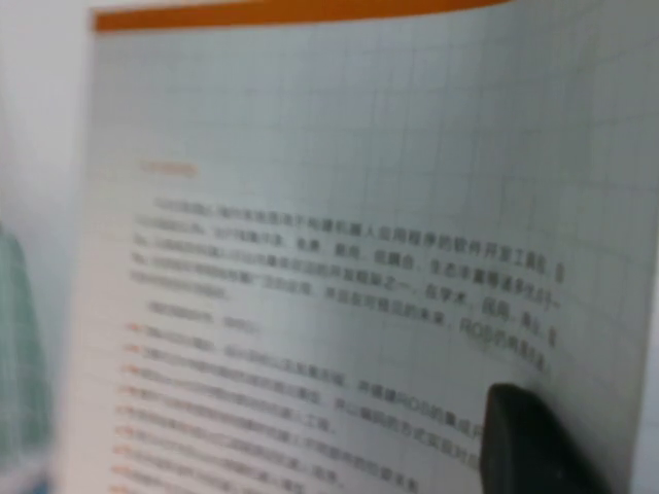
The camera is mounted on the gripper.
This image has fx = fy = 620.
Could you estimate how far the surface at [549, 445] is from the camera? Report lengths in metres.

0.089 metres

the depth at the surface at [534, 402]? Report lengths in metres.

0.104 metres

Quick one: depth of the surface at [554, 458]? Report lengths in metres.

0.085 metres

how far away is the surface at [649, 458] from the camera in this shot
Report lengths in metres.

0.101 metres

